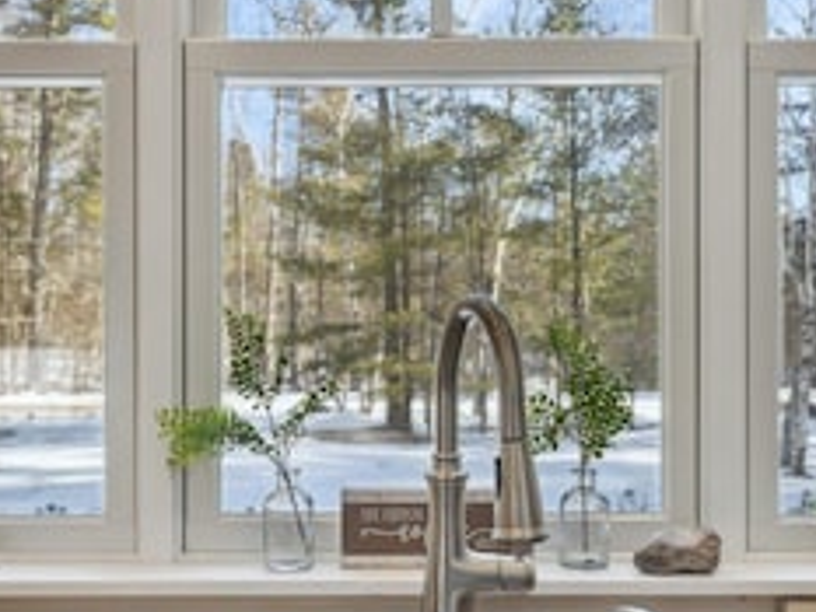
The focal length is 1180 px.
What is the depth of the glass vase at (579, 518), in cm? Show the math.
Opposite edges: (582, 465), (582, 571)
Real size ≈ 15.9 cm
Size in pixels = 571 - 465 = 106 px
Distance from the camera = focal length · real size / size in pixels = 1180 · 15.9 / 106 = 177.0 cm
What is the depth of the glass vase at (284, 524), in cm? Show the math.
Opposite edges: (286, 475), (289, 573)
Real size ≈ 14.9 cm
Size in pixels = √((289 - 286)² + (573 - 475)²) = 98 px
Distance from the camera = focal length · real size / size in pixels = 1180 · 14.9 / 98 = 179.4 cm
